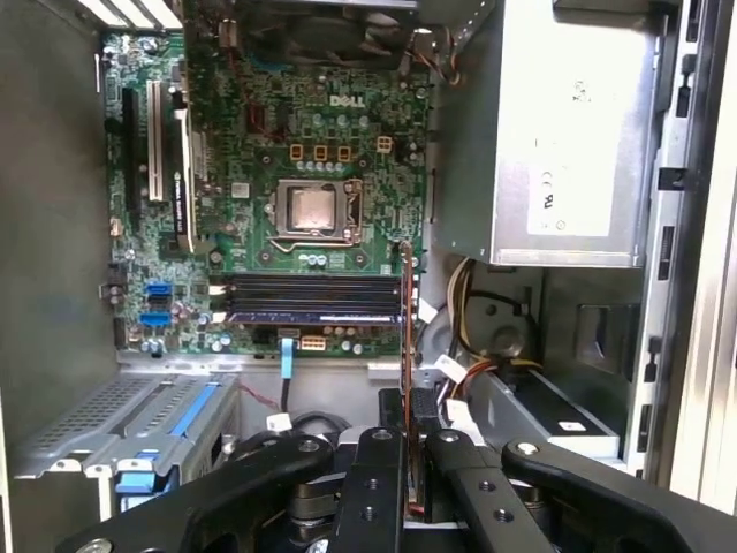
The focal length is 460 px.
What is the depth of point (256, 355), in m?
0.383
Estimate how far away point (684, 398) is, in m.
0.228
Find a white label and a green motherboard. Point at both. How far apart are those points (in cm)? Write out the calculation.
White label: at (451, 368), depth ≈ 35.8 cm
Green motherboard: at (305, 156), depth ≈ 35.2 cm
Gap in the image plane ≈ 20.1 cm
Depth gap = 35.8 - 35.2 = 0.6 cm
Distance = sqrt(gap in the image plane^2 + depth gap^2) = sqrt(20.1^2 + 0.6^2) = 20.1 cm
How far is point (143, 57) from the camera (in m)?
0.335
